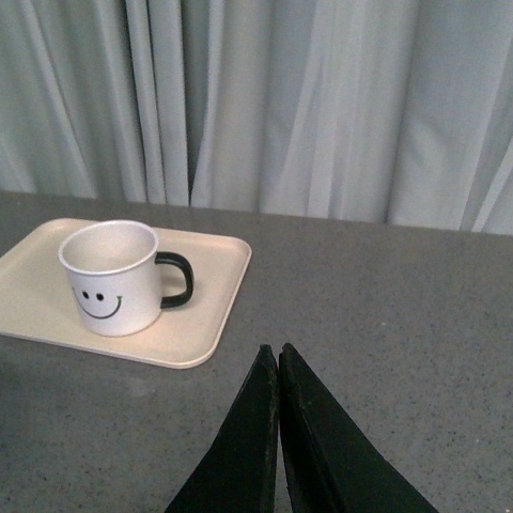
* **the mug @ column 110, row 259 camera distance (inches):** 18.5
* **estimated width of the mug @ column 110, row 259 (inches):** 4.2
